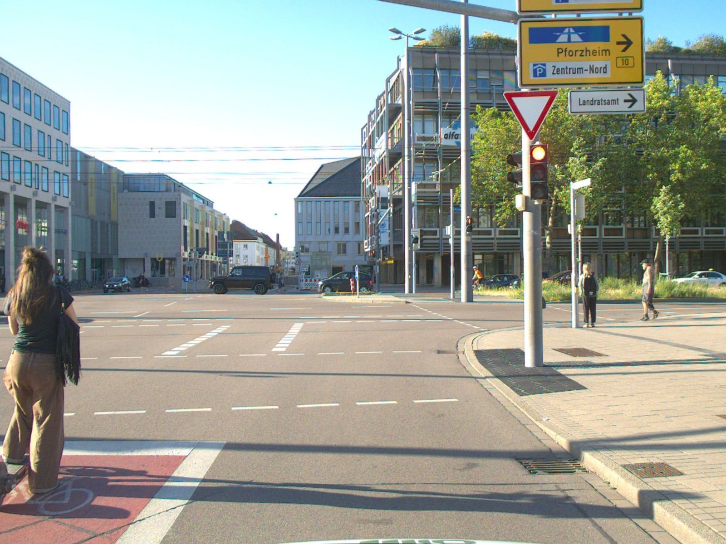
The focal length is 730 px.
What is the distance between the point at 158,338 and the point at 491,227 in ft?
174

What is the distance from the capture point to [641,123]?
188 feet

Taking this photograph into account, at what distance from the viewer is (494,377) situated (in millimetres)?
10336

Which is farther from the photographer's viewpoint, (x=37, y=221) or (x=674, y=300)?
(x=37, y=221)

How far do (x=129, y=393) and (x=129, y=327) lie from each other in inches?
423

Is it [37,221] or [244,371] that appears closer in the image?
[244,371]

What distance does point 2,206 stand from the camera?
76.5 meters

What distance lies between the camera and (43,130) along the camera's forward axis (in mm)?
78861

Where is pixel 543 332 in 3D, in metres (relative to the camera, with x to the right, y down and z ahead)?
(4.18, 1.33, 16.83)

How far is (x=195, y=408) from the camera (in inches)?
317

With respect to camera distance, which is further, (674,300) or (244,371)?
(674,300)

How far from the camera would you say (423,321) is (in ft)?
66.9

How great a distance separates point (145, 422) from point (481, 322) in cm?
1428

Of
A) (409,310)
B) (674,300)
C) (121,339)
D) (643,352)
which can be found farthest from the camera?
(674,300)

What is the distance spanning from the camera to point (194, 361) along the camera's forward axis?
464 inches

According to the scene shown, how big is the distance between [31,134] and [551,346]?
74.3m

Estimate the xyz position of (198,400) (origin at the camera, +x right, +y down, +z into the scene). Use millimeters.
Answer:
(-1892, 1407, 8462)

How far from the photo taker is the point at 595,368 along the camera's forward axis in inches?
421

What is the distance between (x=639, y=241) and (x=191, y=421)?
66.7 meters

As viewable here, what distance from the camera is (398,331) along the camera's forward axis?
17665 mm

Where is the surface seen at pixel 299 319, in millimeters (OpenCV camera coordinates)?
(-1837, 1320, 21243)

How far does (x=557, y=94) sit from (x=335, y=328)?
9.05 metres

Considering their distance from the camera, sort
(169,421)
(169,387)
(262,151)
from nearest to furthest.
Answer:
(169,421), (169,387), (262,151)
